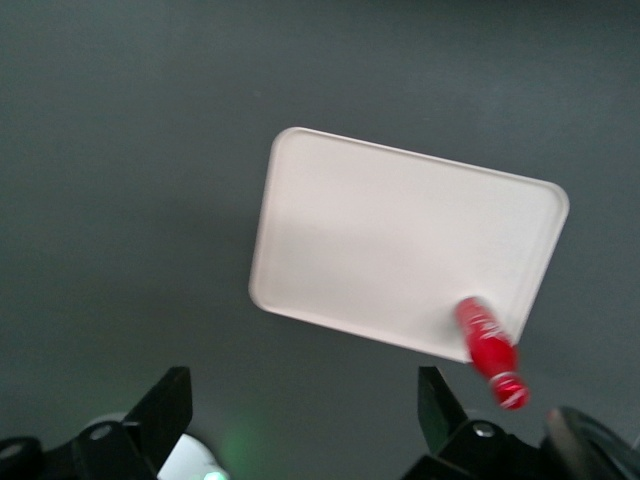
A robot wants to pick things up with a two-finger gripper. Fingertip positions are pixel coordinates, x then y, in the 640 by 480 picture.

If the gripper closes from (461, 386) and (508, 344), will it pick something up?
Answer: No

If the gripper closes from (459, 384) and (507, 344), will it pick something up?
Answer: No

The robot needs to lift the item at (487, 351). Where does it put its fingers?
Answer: [[473, 388], [530, 366]]

